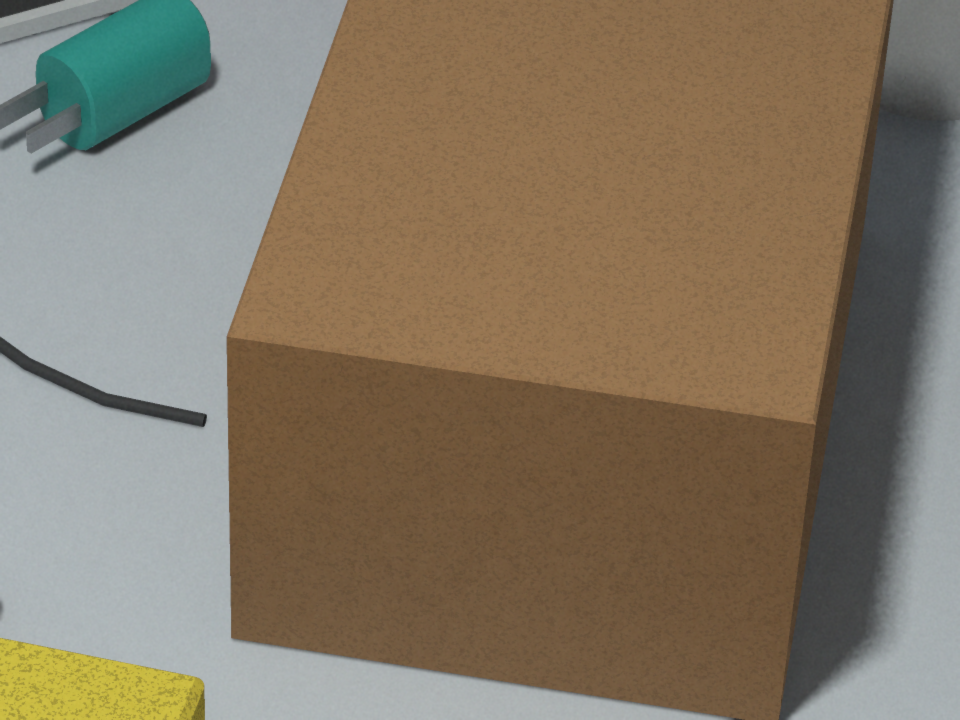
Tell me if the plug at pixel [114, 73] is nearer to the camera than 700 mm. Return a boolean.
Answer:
False
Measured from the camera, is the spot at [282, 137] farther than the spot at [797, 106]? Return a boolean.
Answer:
True
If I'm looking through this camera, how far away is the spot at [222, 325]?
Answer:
Along the camera's viewing axis, the spot at [222, 325] is 916 mm out.
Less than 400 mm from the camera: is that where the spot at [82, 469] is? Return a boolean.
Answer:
False
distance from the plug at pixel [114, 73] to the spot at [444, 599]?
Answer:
distance from the plug at pixel [114, 73] to the spot at [444, 599] is roughly 202 mm
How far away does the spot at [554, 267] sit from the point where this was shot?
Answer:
The z-distance from the camera to the spot at [554, 267] is 796 mm.
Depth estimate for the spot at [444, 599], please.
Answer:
The camera is separated from the spot at [444, 599] by 816 mm.
